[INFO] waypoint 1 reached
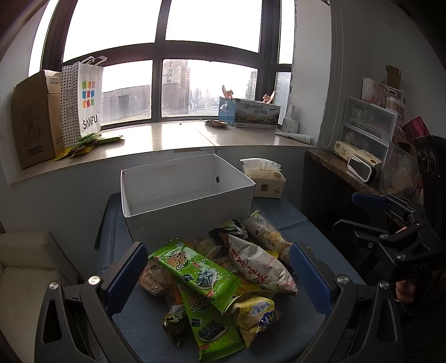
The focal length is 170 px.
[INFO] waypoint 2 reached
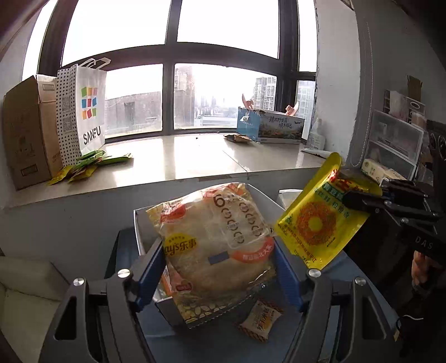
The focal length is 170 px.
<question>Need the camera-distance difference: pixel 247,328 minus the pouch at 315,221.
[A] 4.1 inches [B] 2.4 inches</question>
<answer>B</answer>
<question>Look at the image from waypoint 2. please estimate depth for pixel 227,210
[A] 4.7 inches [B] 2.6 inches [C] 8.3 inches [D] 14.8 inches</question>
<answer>A</answer>
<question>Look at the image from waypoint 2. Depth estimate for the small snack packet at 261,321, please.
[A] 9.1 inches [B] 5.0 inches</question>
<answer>A</answer>
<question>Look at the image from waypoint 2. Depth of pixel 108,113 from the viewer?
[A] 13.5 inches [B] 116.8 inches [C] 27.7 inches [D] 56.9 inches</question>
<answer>C</answer>
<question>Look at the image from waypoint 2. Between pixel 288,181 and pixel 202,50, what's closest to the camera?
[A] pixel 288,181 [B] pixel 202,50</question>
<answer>A</answer>
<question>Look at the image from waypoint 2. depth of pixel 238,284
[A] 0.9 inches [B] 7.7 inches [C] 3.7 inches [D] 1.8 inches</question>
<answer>C</answer>
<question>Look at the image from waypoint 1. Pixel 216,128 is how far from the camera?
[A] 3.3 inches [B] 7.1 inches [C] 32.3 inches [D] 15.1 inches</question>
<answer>C</answer>
